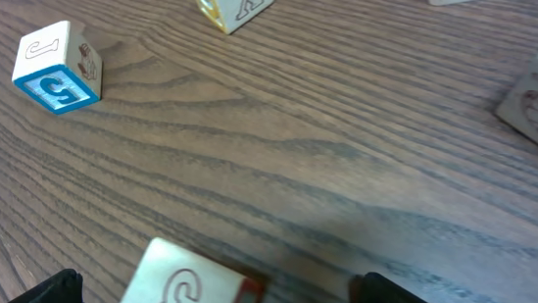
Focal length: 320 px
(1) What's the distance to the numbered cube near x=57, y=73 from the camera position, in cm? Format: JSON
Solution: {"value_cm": 15.1}
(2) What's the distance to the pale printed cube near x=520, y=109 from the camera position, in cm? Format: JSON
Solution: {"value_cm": 10.1}
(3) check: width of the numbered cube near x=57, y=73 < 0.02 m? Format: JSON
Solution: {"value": false}
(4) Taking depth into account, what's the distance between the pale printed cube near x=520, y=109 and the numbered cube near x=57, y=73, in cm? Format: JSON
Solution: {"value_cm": 18.4}
